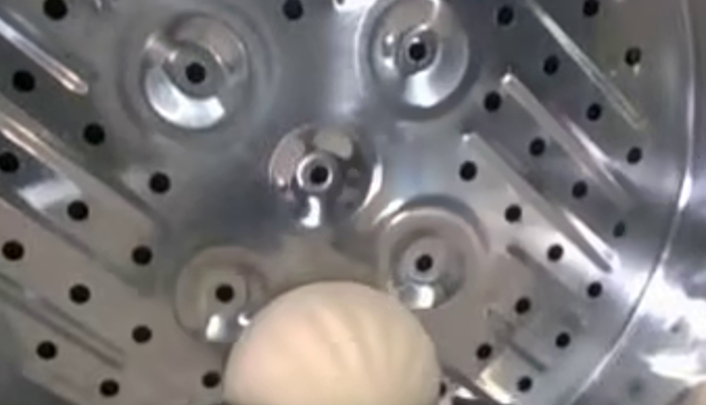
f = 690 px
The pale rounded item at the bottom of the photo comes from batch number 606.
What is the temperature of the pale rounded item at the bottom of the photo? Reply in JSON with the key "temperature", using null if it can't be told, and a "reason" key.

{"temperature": null, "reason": "The photo can't show how hot or cold the item is."}

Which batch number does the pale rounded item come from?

It comes from batch number 606.

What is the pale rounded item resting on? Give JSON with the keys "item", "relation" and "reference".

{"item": "pale pleated bun", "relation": "on", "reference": "perforated metal surface"}

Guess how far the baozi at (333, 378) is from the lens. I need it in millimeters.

206

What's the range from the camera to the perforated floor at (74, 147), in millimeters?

207

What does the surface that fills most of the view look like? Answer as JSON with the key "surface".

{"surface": "shiny silver metal with small round holes, long raised ridges and round dimples"}

